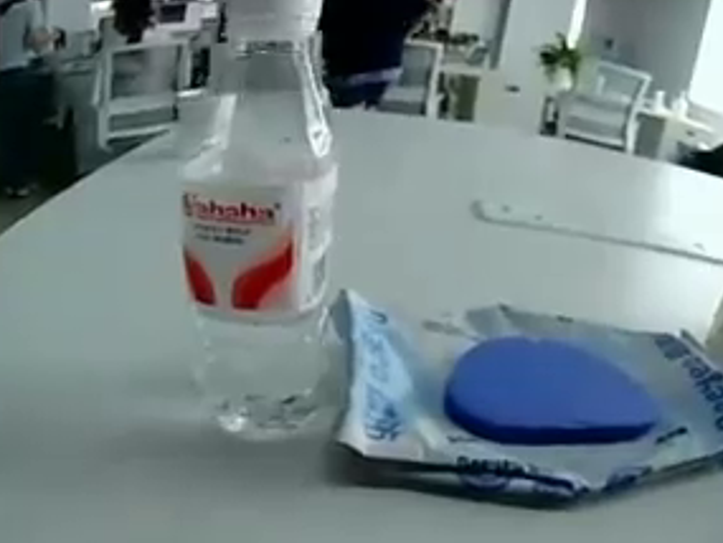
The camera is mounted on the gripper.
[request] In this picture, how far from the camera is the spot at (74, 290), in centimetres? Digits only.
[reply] 33.4
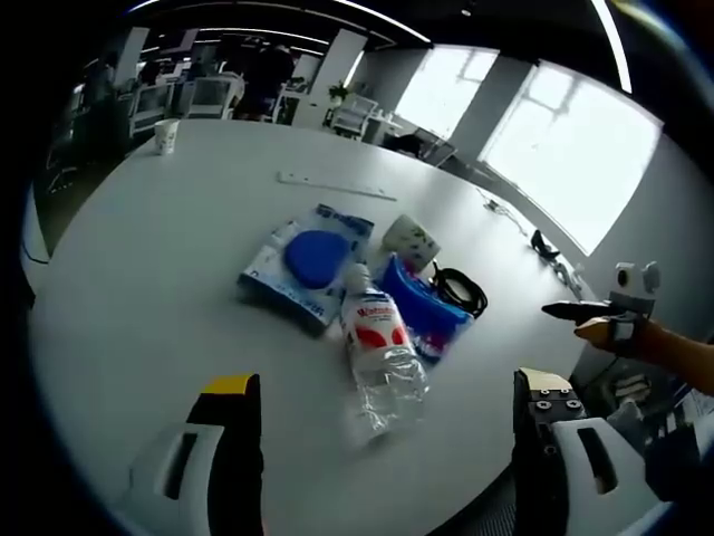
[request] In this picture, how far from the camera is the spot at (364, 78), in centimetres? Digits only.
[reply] 416.8
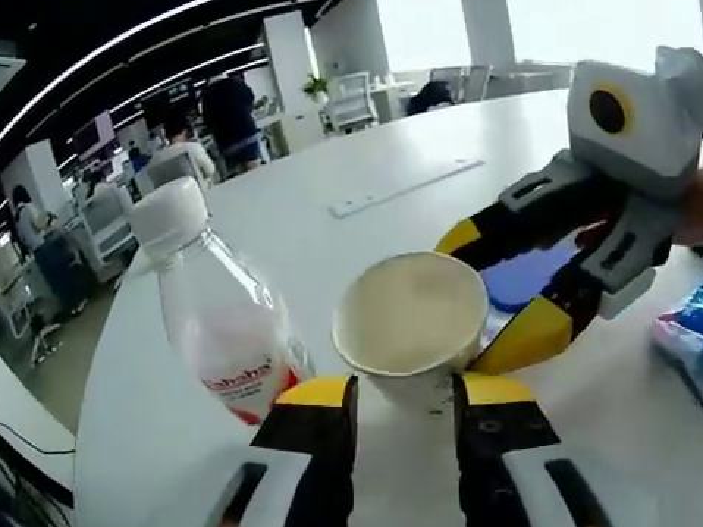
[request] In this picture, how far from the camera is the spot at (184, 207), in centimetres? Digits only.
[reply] 10.0
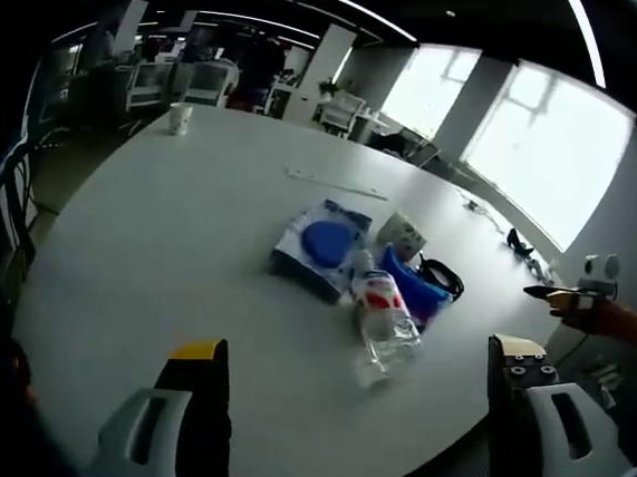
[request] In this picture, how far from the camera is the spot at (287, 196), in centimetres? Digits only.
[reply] 46.4
